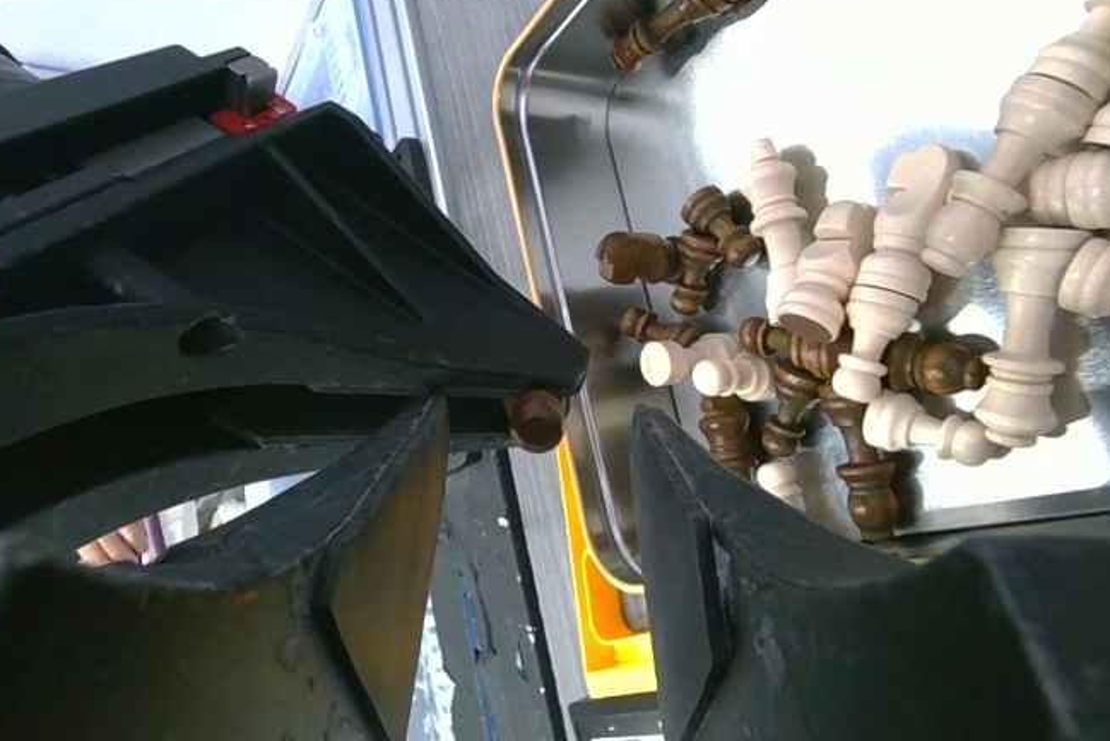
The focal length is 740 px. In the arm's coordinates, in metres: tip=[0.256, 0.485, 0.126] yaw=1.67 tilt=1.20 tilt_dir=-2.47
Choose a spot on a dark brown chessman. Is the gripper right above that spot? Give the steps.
Dark brown chessman: pixel (864, 471)
Going straight down, the gripper lands at: (534, 415)
Gap right in the picture: about 0.015 m
Gap up in the picture: about -0.018 m
Picture right, in the arm's axes = (cos(yaw), sin(yaw)) = (cos(1.67), sin(1.67)) = (-0.099, 0.995)
Picture up, in the arm's axes = (-sin(yaw), cos(yaw)) = (-0.995, -0.099)
Move = gap right * picture right + gap up * picture up = 0.015 * (-0.099, 0.995) + (-0.018) * (-0.995, -0.099) = (0.016, 0.017) m
Target = tip + move = (0.256, 0.485) + (0.016, 0.017) = (0.272, 0.502) m
Distance to move = sqrt(0.016^2 + 0.017^2) = 0.023 m
Lined up (within 0.02 m)? 0.023 >= 0.02, so no
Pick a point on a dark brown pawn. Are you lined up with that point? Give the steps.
Dark brown pawn: pixel (794, 385)
Going straight down, the gripper lands at: (534, 415)
Gap right in the picture: about -0.005 m, ignoring height (the point only appears right of the landing spot because of the viewpoint)
Gap up in the picture: about 0.003 m
Picture right, in the arm's axes = (cos(yaw), sin(yaw)) = (cos(1.67), sin(1.67)) = (-0.099, 0.995)
Picture up, in the arm's axes = (-sin(yaw), cos(yaw)) = (-0.995, -0.099)
Move = gap right * picture right + gap up * picture up = -0.005 * (-0.099, 0.995) + 0.003 * (-0.995, -0.099) = (-0.002, -0.005) m
Target = tip + move = (0.256, 0.485) + (-0.002, -0.005) = (0.254, 0.480) m
Distance to move = sqrt((-0.002)^2 + (-0.005)^2) = 0.005 m
Lined up (within 0.02 m)? 0.005 < 0.02, so yes
